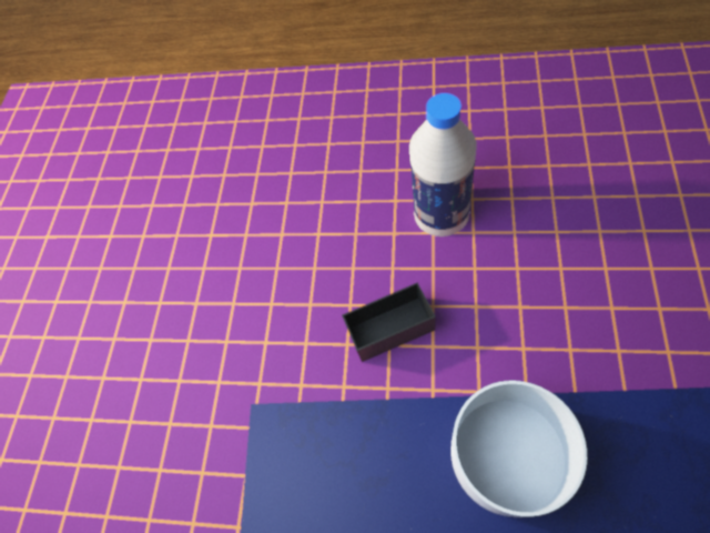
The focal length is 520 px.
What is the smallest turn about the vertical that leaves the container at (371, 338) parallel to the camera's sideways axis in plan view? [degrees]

22 degrees.

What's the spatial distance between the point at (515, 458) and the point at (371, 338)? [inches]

7.1 inches.

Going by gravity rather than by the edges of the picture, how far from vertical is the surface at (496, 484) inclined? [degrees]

90 degrees.

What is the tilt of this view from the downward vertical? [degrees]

28 degrees.

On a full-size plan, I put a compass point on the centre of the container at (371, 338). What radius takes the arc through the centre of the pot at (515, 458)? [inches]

6.6 inches.

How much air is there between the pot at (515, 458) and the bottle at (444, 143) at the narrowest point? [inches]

7.5 inches.

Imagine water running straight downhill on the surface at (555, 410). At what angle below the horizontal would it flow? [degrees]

90 degrees.

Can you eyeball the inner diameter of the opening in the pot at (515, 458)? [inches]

3.9 inches.

